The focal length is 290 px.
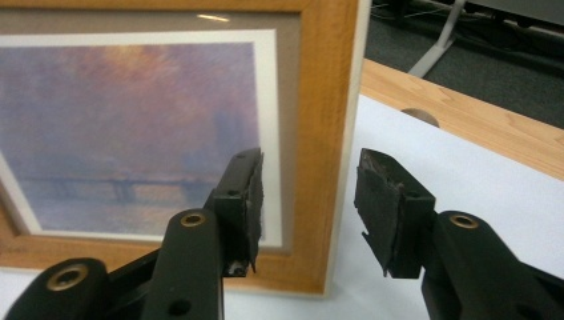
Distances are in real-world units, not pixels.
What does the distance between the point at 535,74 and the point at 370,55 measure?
761 millimetres

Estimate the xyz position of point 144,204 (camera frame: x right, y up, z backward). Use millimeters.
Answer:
(-82, -27, -172)

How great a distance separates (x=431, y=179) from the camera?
0.26m

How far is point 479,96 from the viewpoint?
125.5 centimetres

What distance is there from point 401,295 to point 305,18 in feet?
0.62

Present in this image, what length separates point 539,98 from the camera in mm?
1245

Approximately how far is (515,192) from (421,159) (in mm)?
81

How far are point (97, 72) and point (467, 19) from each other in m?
1.93

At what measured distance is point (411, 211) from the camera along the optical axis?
7.1 cm

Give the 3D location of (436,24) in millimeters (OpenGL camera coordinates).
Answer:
(864, 749, -1596)

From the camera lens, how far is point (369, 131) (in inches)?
11.83

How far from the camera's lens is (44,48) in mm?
133

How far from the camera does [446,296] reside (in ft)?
0.21

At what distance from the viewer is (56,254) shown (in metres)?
0.19

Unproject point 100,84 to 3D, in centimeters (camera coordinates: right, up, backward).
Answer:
(-8.8, 3.6, -14.0)

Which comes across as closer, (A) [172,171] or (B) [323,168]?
(B) [323,168]

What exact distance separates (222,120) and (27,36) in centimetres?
9.6

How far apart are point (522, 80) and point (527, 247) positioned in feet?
4.90

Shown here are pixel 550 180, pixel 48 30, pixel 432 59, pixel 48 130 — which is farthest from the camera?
pixel 432 59

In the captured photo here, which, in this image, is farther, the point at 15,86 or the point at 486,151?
the point at 486,151

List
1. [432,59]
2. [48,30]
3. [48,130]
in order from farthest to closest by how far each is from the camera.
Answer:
[432,59], [48,130], [48,30]

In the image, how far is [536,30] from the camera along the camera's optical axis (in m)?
1.49

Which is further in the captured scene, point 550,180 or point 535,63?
point 535,63
